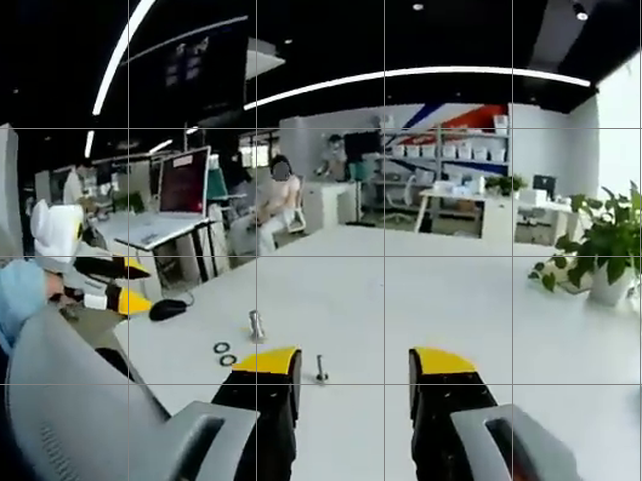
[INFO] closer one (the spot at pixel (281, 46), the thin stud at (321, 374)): The thin stud at (321, 374).
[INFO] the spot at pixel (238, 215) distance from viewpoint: 3.12 metres.
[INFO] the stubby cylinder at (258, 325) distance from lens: 0.47 metres.
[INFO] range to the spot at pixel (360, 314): 0.56 metres.
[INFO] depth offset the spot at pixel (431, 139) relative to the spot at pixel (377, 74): 0.91 metres.
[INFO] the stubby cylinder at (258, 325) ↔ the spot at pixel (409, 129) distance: 5.71 metres.
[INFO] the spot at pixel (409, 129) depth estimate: 5.09 metres.
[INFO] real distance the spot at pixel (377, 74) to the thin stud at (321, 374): 4.89 metres.
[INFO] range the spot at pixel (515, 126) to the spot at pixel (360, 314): 5.31 metres.
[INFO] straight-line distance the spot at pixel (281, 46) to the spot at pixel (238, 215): 2.40 metres.
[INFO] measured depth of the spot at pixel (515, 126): 3.57 metres.
